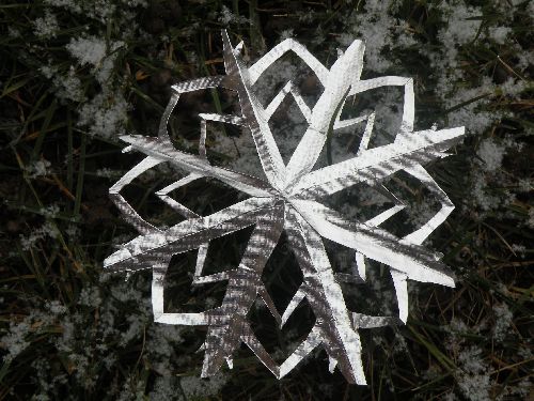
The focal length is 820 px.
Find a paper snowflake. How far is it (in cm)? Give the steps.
Pixel: (289, 211)
Edge pixels: (168, 323), (411, 98)
Span in pixels = √((411 - 168)² + (323 - 98)²) = 331 px
Actual span ≈ 17.5 cm
Depth = focal length · actual span / span in pixels = 820 · 17.5 / 331 = 43.4 cm
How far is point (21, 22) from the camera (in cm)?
54.2
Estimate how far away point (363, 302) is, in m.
0.533
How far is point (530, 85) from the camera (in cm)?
54.2
